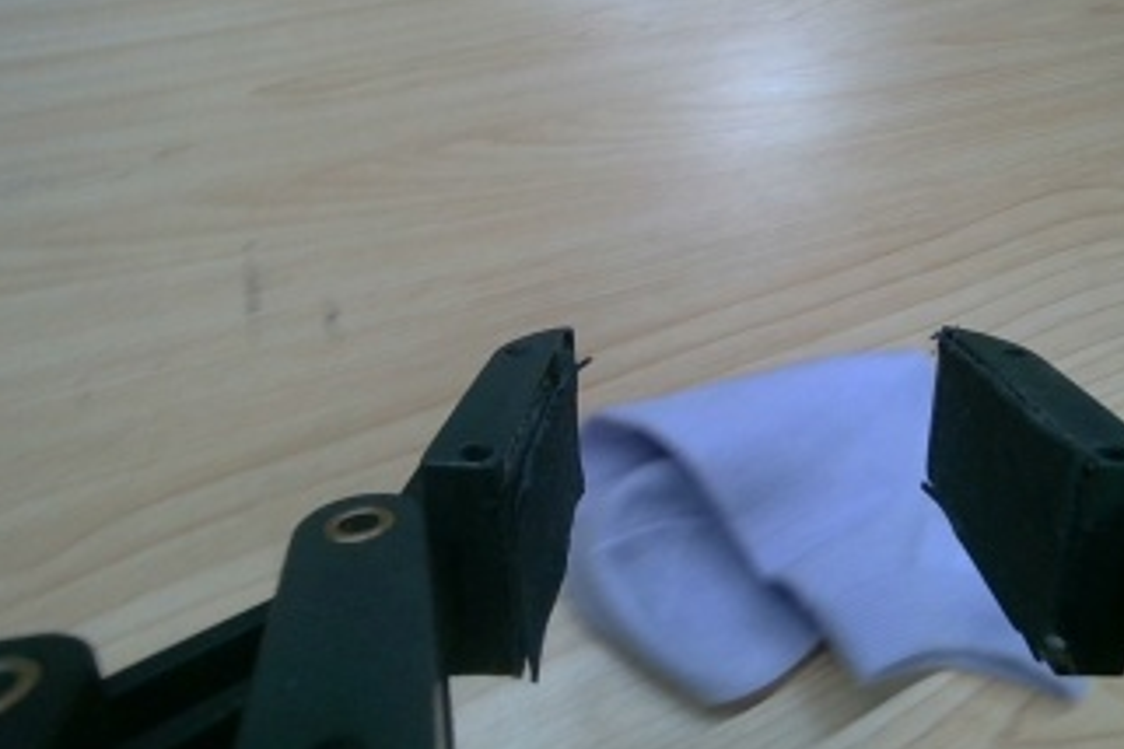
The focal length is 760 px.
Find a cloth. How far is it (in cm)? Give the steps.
Position in the image: (765, 544)
Endpoints: (820, 363), (826, 643)
Size in the image = √((826 − 820)² + (643 − 363)²) = 280 px
Actual size ≈ 7.1 cm
Distance = focal length × actual size / size in the image = 760 × 7.1 / 280 = 19.3 cm
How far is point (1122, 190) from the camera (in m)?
0.279
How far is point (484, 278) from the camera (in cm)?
23.3
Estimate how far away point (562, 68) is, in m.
0.301
